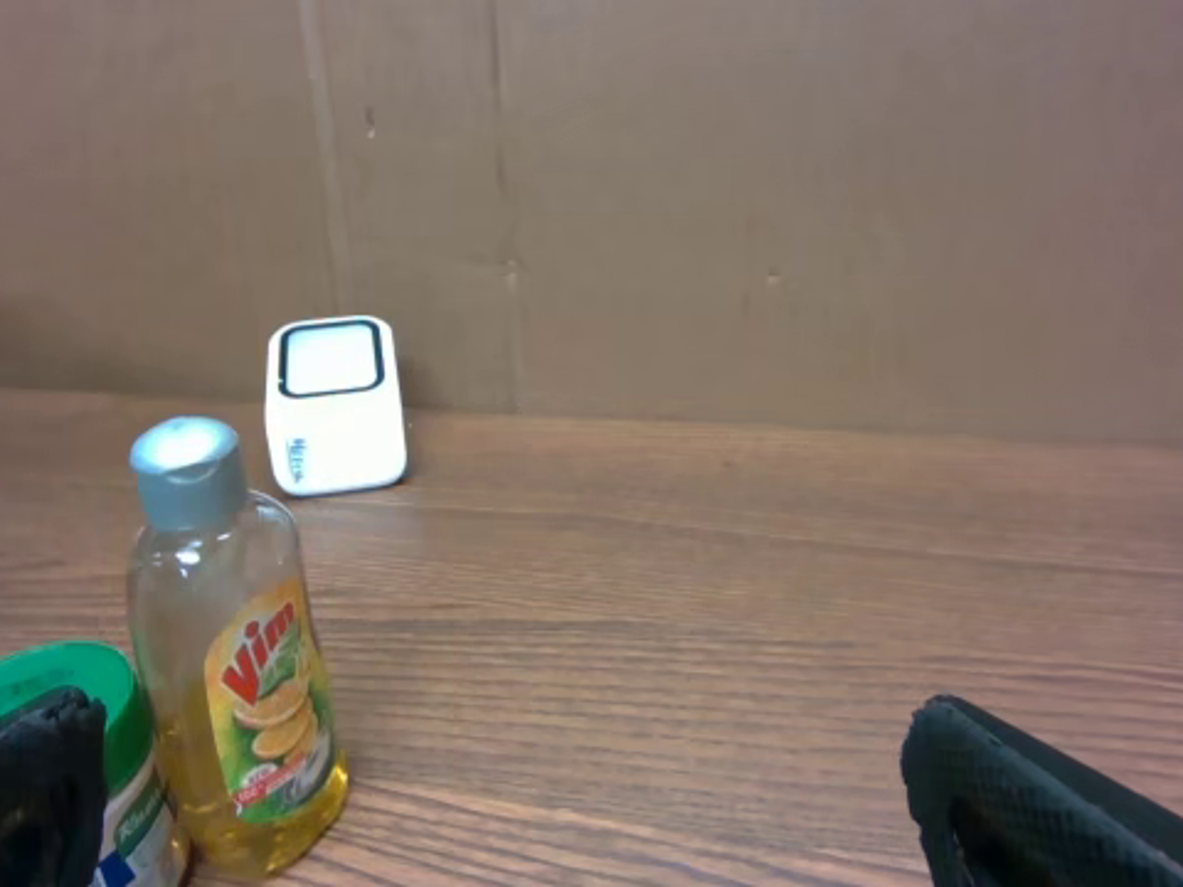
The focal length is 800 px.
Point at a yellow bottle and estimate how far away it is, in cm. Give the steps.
Location: (227, 656)
Endpoints: (139, 664), (312, 626)
Size in pixels = sqrt((312 - 139)^2 + (664 - 626)^2) = 177 px
Actual size: about 5.5 cm
Depth = focal length * actual size / size in pixels = 800 * 5.5 / 177 = 24.9 cm
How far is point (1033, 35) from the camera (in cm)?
46.2
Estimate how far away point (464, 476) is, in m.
0.56
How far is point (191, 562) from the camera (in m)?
0.24
